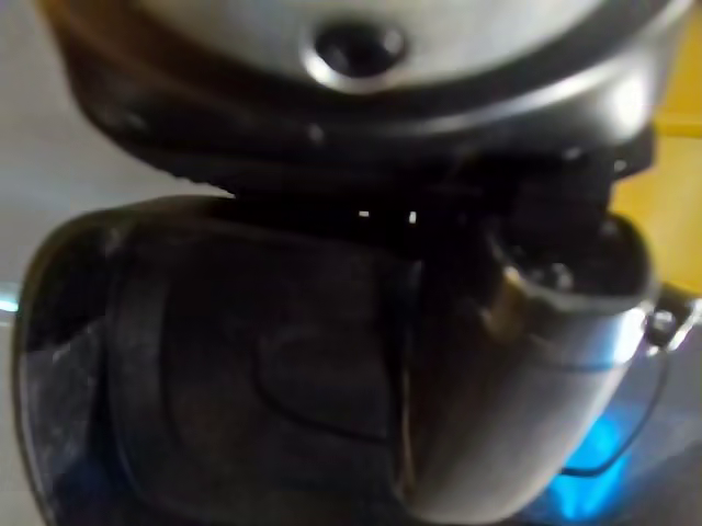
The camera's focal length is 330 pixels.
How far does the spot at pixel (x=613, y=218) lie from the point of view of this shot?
4.8 cm
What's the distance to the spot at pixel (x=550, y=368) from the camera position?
4.7 cm
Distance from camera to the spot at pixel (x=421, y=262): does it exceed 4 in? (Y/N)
N
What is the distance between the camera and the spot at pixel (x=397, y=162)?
5.4 cm
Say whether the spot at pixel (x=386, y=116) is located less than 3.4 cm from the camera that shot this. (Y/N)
N
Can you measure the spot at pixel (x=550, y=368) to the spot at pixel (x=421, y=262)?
3.0 cm
